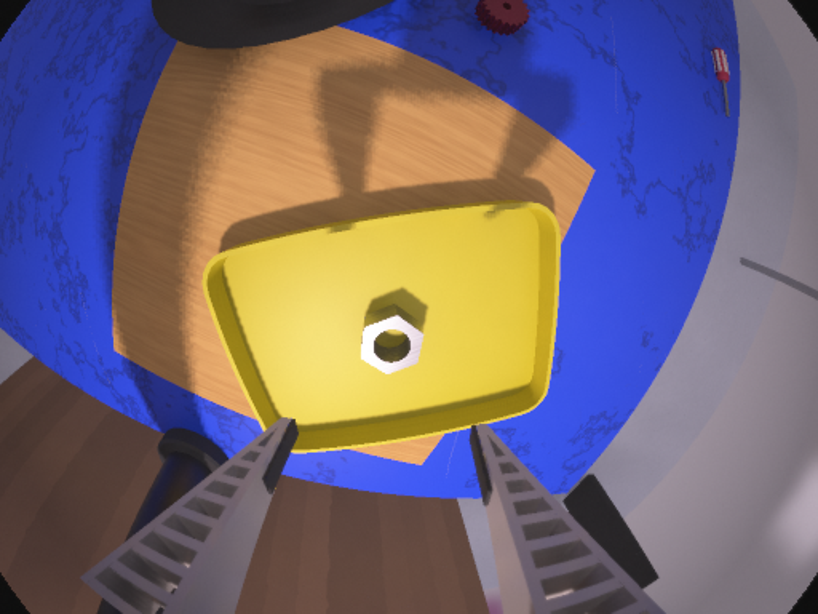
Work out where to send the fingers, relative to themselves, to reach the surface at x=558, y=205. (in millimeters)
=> right 119, then up 89, then forward 123
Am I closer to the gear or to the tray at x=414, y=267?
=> tray
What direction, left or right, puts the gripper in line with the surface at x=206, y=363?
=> left
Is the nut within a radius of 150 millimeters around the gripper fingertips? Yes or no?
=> yes
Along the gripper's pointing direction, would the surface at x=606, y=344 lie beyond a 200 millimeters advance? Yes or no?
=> no
